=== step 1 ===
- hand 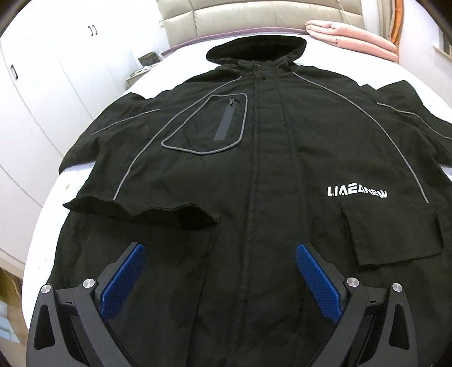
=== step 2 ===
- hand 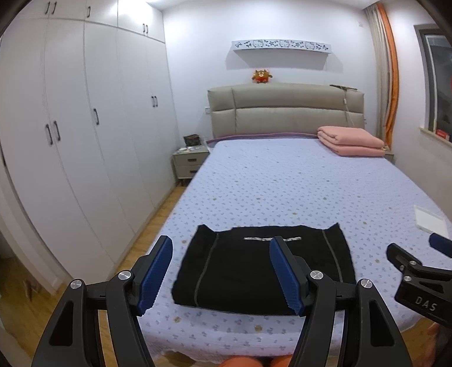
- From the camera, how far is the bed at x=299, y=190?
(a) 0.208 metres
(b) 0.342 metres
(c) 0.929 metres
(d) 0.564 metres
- c
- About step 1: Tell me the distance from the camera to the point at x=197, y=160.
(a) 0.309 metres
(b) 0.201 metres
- b
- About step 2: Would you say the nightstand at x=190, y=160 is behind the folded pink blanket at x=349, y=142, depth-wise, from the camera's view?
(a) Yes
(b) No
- a
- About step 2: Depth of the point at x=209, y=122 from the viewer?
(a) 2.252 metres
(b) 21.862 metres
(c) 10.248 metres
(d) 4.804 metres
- a
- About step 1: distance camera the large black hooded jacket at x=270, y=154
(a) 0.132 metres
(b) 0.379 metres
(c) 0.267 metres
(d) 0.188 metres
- d
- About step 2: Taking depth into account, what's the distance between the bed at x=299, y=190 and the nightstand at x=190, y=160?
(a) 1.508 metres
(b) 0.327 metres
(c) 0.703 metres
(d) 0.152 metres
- a
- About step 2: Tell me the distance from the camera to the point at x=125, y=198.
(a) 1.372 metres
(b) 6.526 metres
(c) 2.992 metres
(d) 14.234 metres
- a
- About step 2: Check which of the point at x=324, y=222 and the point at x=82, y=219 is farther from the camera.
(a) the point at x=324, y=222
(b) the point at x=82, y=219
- b
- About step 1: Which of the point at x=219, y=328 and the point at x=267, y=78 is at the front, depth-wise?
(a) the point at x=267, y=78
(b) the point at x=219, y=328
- b
